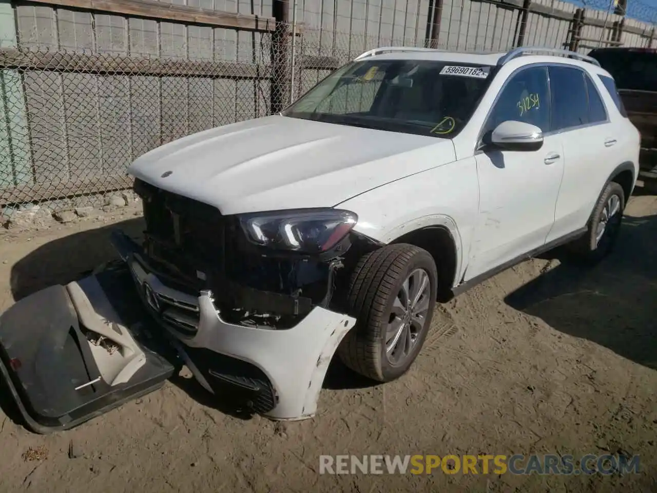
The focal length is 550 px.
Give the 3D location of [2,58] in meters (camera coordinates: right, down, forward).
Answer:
(-2.75, -1.58, 4.64)

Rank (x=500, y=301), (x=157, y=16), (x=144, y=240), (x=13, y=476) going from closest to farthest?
(x=13, y=476) → (x=144, y=240) → (x=500, y=301) → (x=157, y=16)

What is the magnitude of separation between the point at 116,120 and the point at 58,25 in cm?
99

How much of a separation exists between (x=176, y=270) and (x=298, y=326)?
2.55 ft

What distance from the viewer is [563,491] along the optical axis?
2.57 m

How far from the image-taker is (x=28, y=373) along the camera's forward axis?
2.73 metres

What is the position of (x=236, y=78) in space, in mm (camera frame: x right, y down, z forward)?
(-1071, -1966, 6422)

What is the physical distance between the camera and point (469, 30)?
9.62 metres

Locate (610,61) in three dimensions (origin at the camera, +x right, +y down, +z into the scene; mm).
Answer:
(4253, -2788, 8297)

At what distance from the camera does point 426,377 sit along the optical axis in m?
3.36

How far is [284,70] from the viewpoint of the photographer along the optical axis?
22.3 feet

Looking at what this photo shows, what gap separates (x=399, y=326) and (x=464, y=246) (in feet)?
2.34

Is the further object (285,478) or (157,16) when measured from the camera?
(157,16)

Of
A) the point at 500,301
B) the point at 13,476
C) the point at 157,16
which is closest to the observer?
the point at 13,476

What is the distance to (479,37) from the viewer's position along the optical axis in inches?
391

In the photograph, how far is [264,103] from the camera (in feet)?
22.4

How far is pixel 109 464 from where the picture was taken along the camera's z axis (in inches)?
101

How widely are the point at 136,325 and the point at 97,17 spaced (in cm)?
354

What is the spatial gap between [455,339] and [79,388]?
2396 millimetres

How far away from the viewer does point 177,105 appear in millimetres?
6027

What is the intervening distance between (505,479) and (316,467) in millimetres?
902

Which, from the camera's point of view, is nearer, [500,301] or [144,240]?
[144,240]
